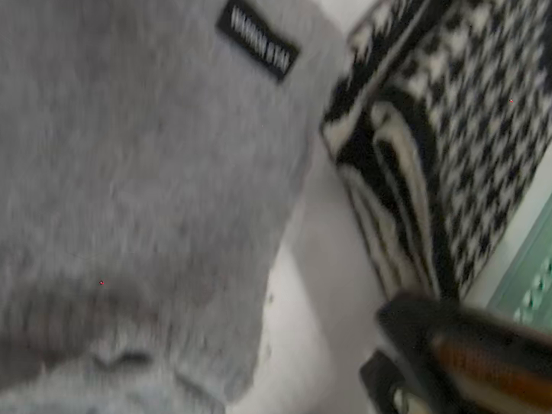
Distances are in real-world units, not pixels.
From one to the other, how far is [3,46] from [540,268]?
1.759ft

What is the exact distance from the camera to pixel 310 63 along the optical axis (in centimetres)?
24.2

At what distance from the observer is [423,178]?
13.19 inches

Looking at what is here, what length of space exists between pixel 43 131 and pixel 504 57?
0.318m

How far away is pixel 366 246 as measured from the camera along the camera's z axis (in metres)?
0.398

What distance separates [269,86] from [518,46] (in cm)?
23.5

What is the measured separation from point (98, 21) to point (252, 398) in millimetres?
245

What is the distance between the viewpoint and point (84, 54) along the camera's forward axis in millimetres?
157

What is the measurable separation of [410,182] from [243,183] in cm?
14.4

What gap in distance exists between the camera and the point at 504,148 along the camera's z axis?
1.347 feet

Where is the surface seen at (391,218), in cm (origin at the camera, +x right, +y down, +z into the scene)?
(6.4, 0.5, 36.1)

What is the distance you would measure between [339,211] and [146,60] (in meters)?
0.214

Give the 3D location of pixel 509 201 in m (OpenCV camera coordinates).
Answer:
(0.151, -0.007, 0.434)

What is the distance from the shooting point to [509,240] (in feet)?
1.886

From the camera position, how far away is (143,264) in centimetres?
18.0

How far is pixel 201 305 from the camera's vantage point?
0.642 ft

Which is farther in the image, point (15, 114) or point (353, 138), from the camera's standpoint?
point (353, 138)

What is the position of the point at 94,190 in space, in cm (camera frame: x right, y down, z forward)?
(-6.1, -0.5, 16.6)

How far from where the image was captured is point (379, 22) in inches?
13.34
